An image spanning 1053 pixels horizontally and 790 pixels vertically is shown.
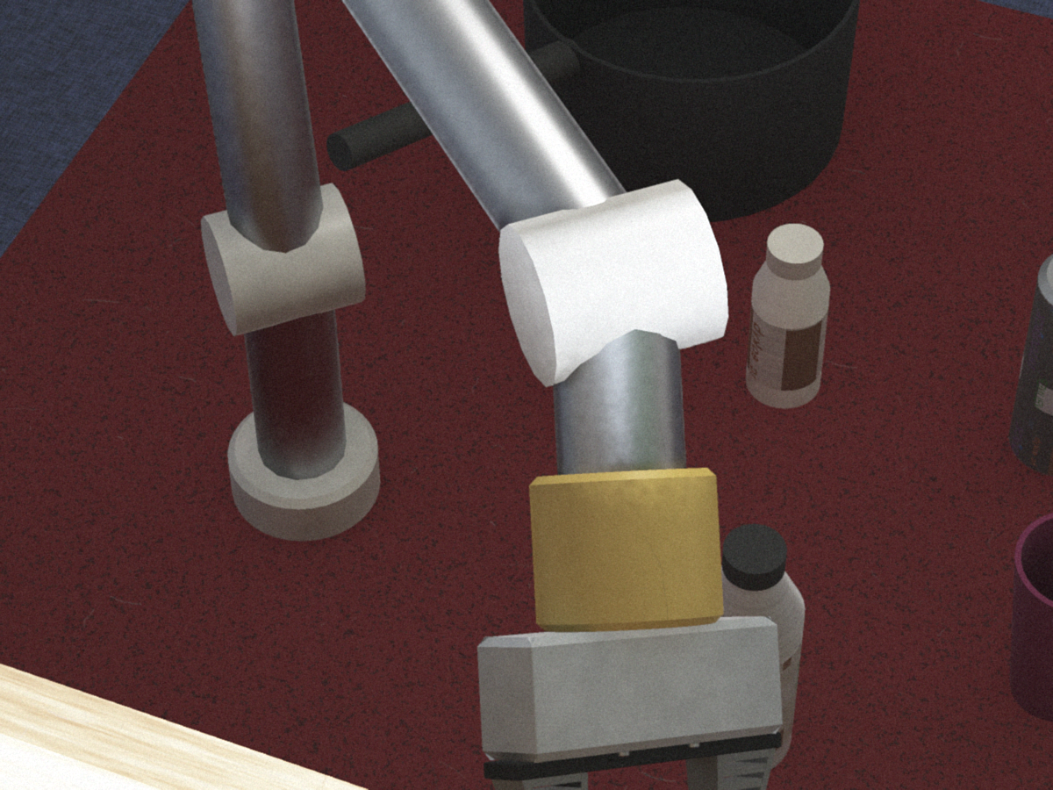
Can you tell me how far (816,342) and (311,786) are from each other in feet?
2.781

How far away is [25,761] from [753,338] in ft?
2.791

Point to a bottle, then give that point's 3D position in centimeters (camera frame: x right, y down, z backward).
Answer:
[788, 319], at (14.2, -4.1, -152.3)

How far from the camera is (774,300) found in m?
1.519

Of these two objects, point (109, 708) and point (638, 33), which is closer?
point (109, 708)

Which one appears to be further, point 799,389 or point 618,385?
point 799,389

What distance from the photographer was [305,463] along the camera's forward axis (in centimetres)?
149.1

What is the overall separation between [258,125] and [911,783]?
0.461 m

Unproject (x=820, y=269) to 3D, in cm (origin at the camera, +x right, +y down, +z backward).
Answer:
(15.9, -6.8, -152.0)

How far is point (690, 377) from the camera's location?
5.227 ft

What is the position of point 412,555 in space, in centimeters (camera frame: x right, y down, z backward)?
(-6.1, 8.6, -151.1)

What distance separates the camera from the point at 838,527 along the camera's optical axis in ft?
4.989

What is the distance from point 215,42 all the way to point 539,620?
40.2cm

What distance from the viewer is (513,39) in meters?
1.088

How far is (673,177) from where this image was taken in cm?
164.6

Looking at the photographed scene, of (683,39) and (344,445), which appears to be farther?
(683,39)

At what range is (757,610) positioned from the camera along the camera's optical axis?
132.7cm

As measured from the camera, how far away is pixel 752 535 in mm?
1324
